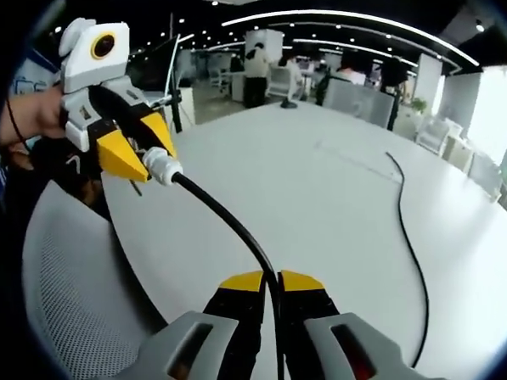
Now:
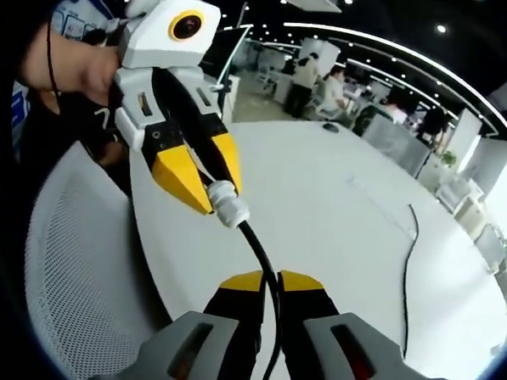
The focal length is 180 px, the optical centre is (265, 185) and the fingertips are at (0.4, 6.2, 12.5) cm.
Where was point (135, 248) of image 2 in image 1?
[121, 262]
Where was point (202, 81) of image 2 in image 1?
[130, 85]
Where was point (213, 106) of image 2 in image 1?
[141, 98]
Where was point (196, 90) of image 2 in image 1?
[125, 92]
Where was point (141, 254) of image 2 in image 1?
[127, 265]
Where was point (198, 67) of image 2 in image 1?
[125, 76]
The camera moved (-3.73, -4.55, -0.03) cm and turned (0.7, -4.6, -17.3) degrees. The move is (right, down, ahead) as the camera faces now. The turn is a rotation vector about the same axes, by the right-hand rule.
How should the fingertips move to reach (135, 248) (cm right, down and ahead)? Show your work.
Match in image 1: (121, 262)
Lens distortion: too large to triangulate
Estimated depth: about 23.1 cm
Right of the camera: about -21.8 cm
Down from the camera: about 10.7 cm
From the fingertips = (right, down, depth) - fingertips = (-21.8, 10.7, 23.1) - (0.4, 6.2, 12.5) = (-22.2, 4.5, 10.6) cm
Would closing now pinch that exact spot? no
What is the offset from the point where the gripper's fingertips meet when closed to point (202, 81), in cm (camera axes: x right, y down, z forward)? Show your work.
Match in image 1: (130, 85)
Lens distortion: too large to triangulate
Estimated depth: about 14.1 cm
Right of the camera: about -5.9 cm
Down from the camera: about -9.7 cm
From the fingertips = (right, down, depth) - fingertips = (-5.9, -9.7, 14.1) - (0.4, 6.2, 12.5) = (-6.3, -15.9, 1.6) cm
Would closing now pinch that exact spot? no
